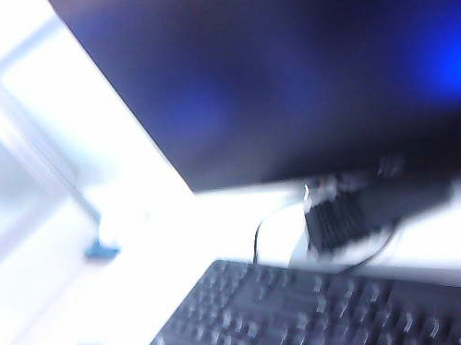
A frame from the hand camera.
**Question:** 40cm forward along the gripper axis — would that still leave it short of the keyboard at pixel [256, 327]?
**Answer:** no

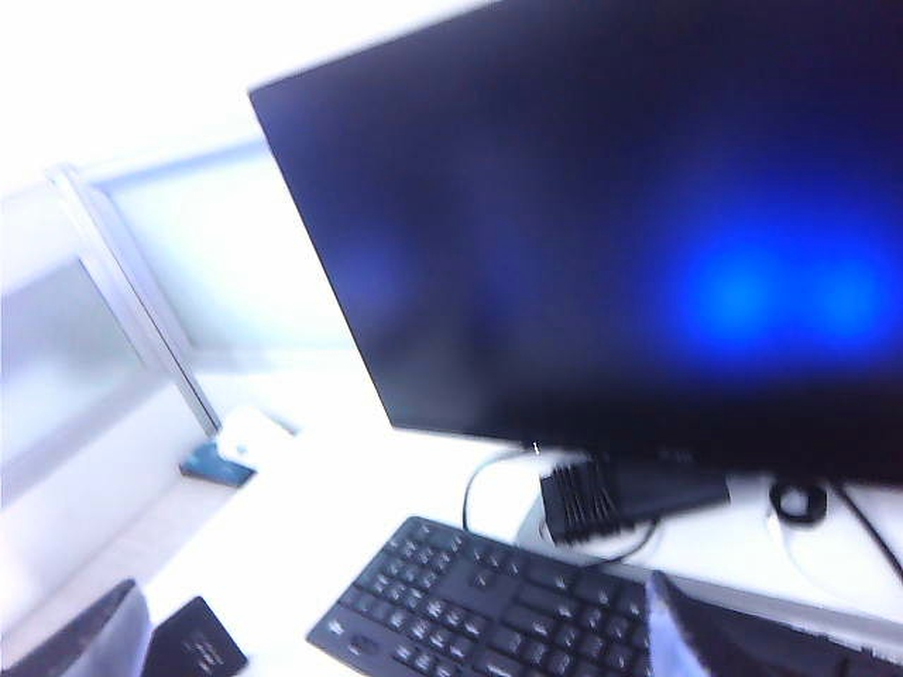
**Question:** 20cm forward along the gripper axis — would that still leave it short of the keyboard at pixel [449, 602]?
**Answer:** yes

